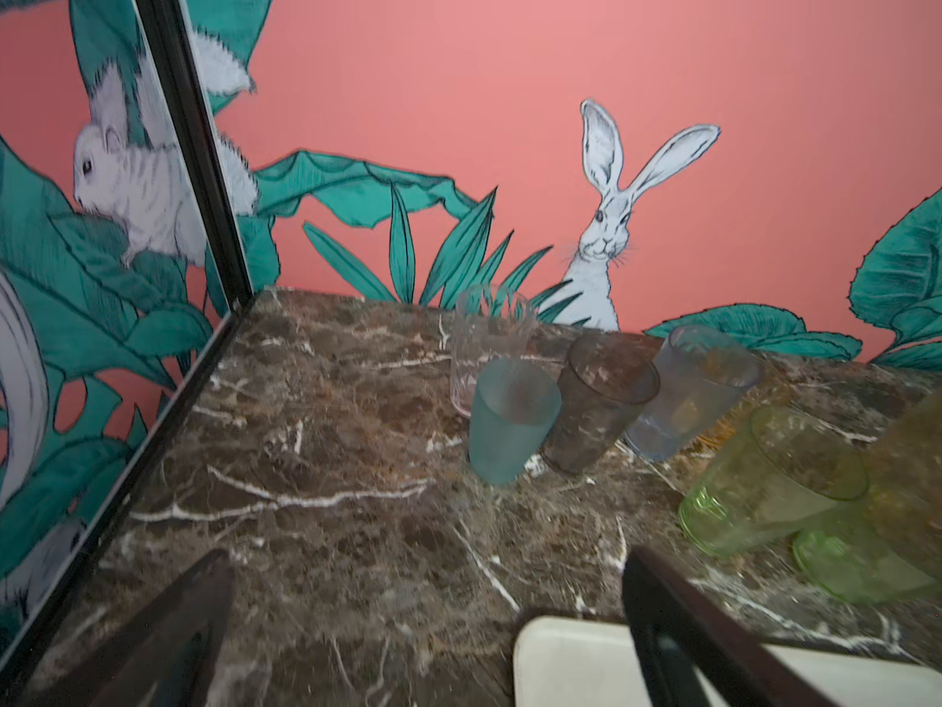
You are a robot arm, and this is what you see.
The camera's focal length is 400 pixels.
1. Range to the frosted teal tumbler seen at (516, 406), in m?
0.363 metres
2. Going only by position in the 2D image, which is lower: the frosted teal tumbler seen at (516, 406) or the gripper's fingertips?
the gripper's fingertips
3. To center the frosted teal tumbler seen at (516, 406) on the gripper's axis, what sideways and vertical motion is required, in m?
right 0.083 metres and down 0.124 metres
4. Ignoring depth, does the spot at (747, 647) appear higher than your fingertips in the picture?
no
